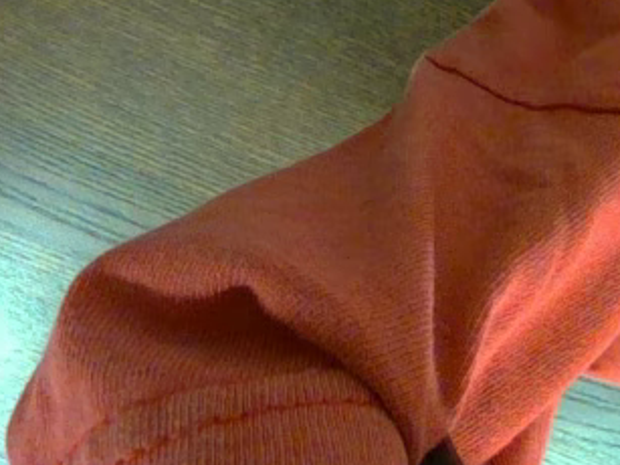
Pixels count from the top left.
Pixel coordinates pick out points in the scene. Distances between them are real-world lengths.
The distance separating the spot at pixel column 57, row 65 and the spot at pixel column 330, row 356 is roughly 215 mm.
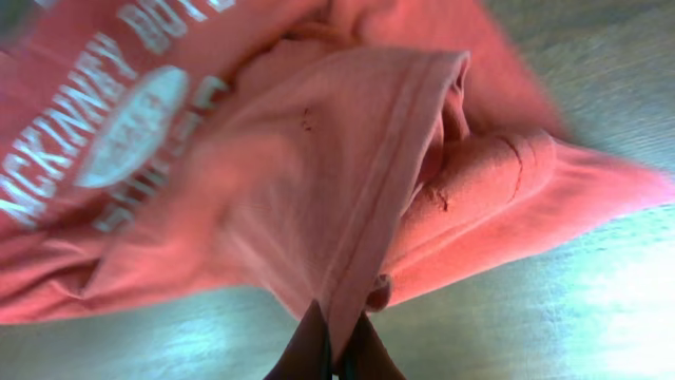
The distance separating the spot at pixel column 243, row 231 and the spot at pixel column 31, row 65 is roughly 256 mm.
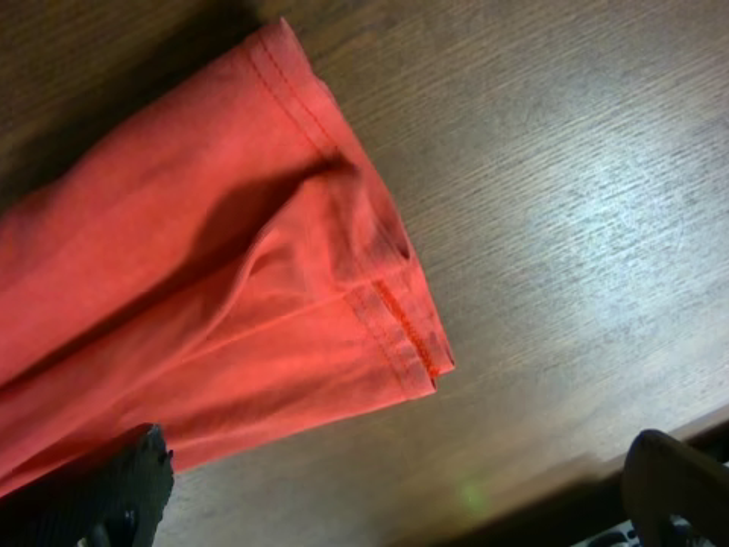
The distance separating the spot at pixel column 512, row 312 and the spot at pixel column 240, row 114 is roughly 162 mm.
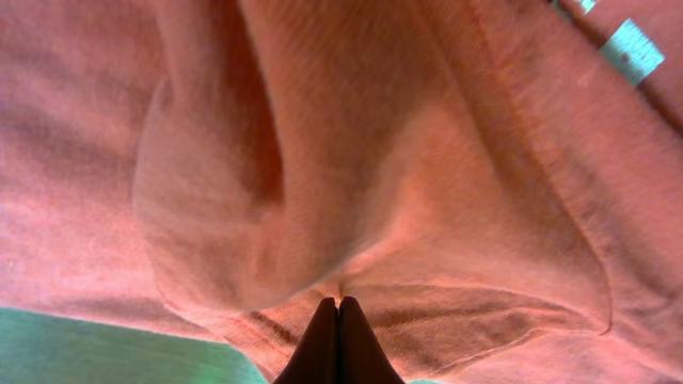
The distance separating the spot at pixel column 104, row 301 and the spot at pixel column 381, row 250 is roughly 82 mm.
